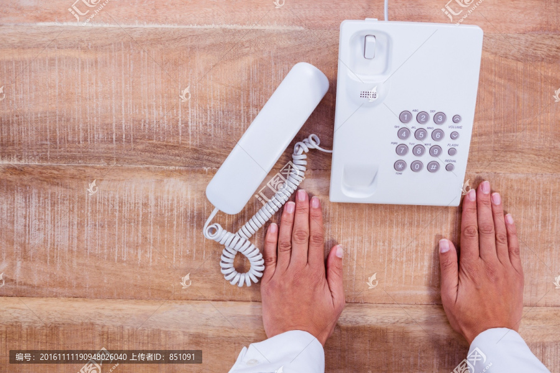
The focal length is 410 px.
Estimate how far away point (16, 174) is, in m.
0.520
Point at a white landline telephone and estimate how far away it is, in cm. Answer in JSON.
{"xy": [369, 127], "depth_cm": 45.9}
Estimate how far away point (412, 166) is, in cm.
46.6
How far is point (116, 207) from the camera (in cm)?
52.2
